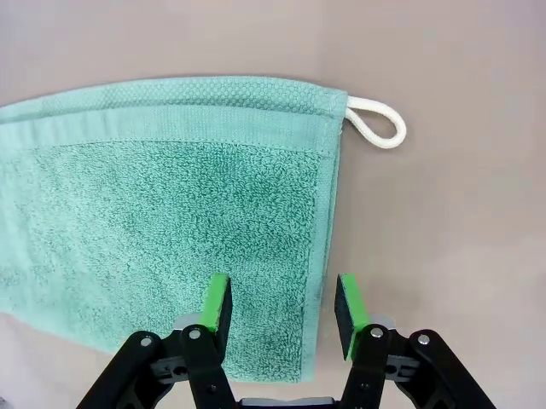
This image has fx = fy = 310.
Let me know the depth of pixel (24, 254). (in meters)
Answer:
About 0.183m
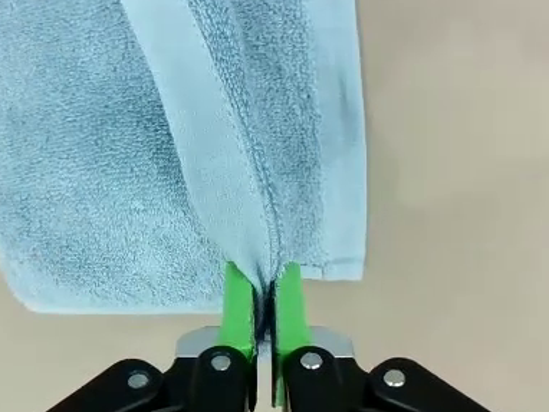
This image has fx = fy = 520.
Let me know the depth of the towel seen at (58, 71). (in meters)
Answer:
About 0.198m
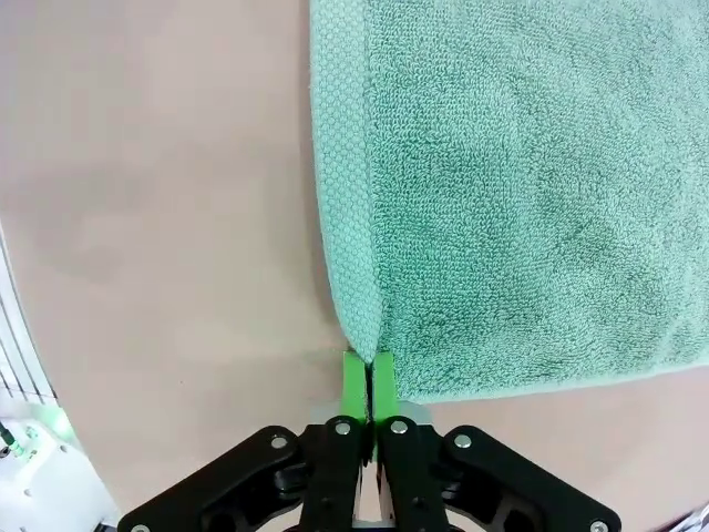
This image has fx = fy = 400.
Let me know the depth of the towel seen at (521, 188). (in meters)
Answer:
About 0.129m
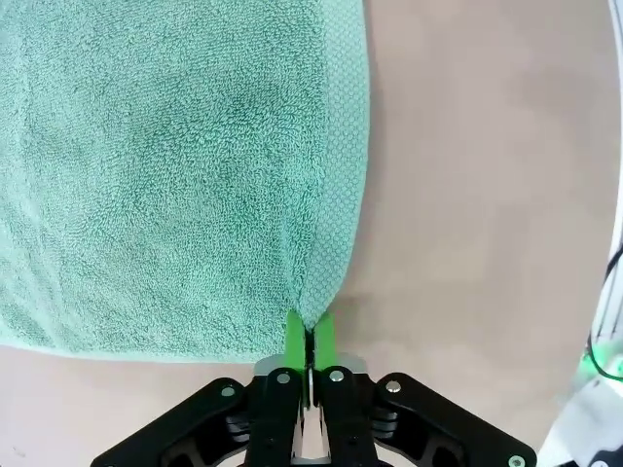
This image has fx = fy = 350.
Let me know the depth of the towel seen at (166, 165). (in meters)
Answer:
About 0.142m
